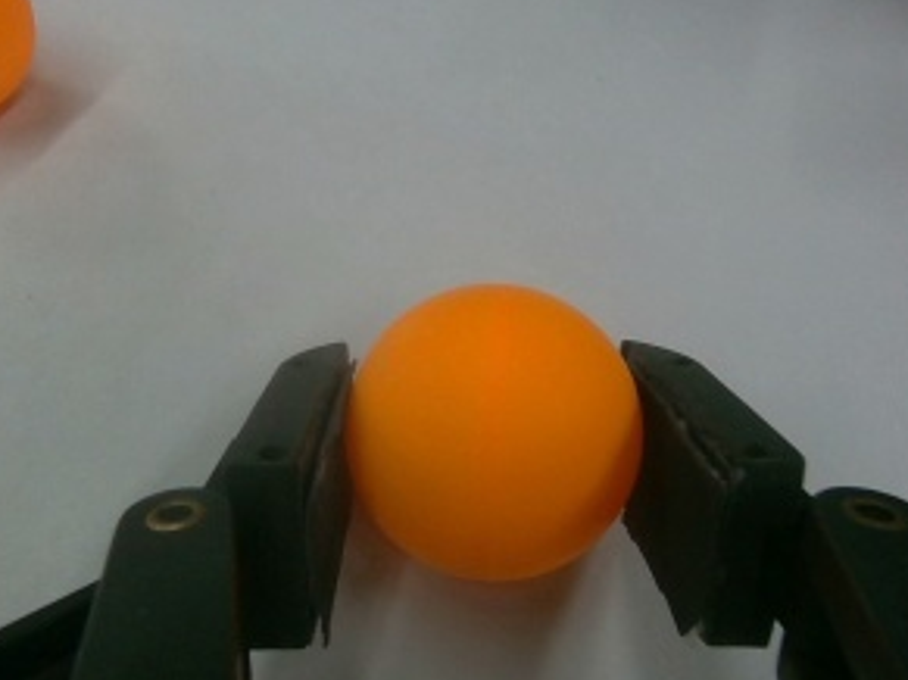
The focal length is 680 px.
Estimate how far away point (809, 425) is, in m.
0.129
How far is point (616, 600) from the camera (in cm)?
10.6
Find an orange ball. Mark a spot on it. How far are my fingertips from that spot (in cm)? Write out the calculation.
Where the fingertips would meet: at (476, 400), depth ≈ 11.4 cm
Orange ball: at (494, 422), depth ≈ 6.9 cm
Forward = object depth − fingertip depth = 6.9 − 11.4 = -4.5 cm
Right of the fingertips ≈ -0.2 cm
Down from the fingertips ≈ -0.1 cm
Straight-line distance = √(forward² + right² + down²) = √((-4.5)² + (-0.2)² + (-0.1)²) = 4.5 cm
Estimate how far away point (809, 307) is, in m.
0.145
